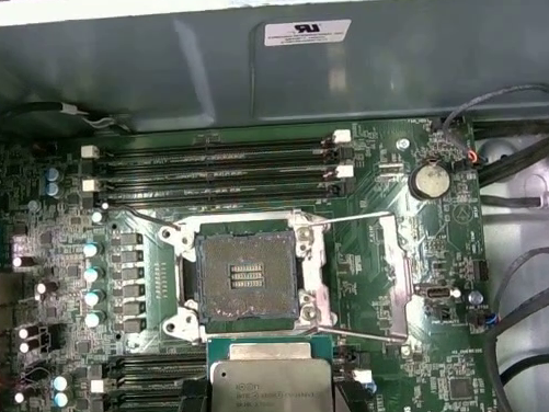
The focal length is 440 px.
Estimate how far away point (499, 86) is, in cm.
22.2
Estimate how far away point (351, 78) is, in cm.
20.4
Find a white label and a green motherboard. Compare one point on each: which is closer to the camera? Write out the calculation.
White label: pixel (304, 32), depth: about 15.7 cm
Green motherboard: pixel (60, 196), depth: about 26.7 cm
Depths: 15.7 < 26.7
Answer: white label
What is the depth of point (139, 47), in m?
0.16
